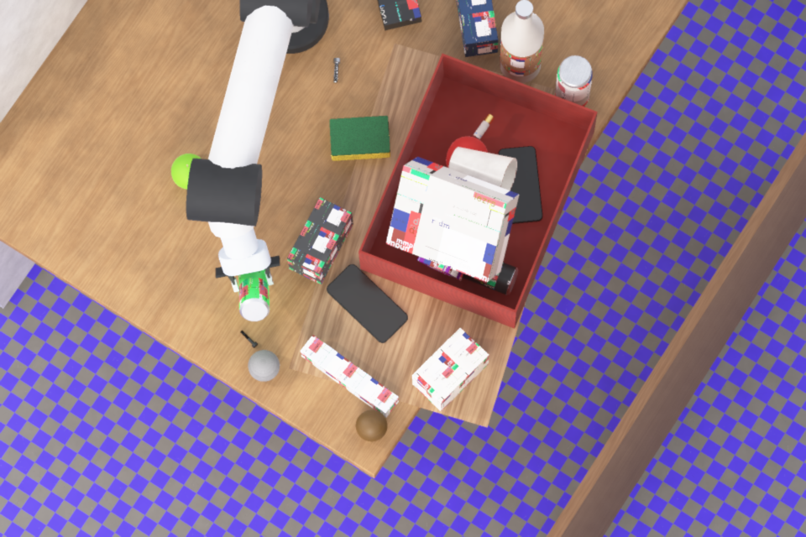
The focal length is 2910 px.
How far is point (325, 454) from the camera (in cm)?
597.0
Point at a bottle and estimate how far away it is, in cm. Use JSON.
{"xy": [521, 44], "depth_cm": 516.3}
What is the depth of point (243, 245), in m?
5.06
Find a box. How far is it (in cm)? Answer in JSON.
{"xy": [452, 219], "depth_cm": 510.2}
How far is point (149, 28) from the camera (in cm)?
539.6
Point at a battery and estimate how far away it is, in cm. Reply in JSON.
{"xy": [484, 127], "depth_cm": 527.9}
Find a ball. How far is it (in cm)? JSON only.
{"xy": [264, 365], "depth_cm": 517.1}
